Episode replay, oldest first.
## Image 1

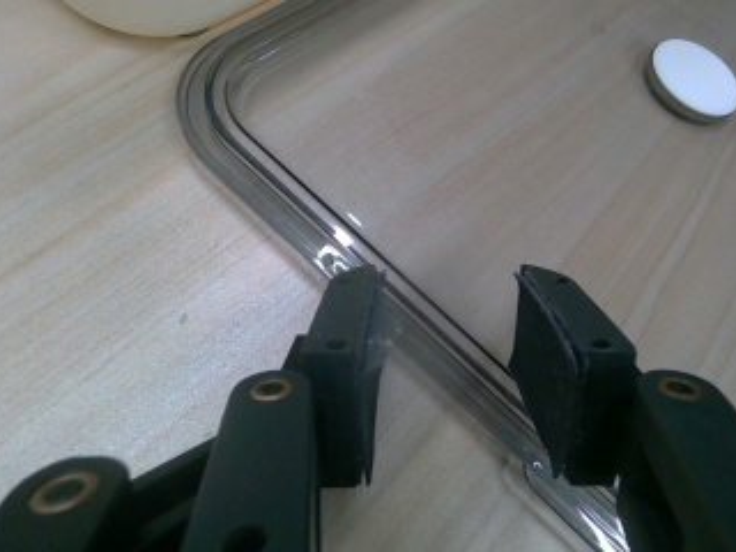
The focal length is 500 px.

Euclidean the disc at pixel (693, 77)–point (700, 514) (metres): 0.175
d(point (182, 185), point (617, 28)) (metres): 0.168
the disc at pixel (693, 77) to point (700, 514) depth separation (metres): 0.122
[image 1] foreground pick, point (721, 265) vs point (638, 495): point (638, 495)
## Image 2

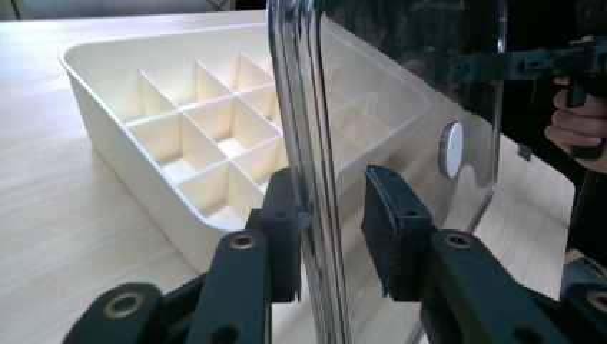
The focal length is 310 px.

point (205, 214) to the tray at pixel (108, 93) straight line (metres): 0.134
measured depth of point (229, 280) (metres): 0.058
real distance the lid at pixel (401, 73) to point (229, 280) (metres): 0.156
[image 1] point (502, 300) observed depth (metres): 0.125
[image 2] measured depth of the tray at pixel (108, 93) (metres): 0.261
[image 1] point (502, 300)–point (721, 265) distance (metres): 0.076
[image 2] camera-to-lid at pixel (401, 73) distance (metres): 0.175
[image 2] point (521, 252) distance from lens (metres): 0.336
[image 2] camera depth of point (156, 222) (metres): 0.226
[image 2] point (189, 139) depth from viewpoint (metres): 0.259
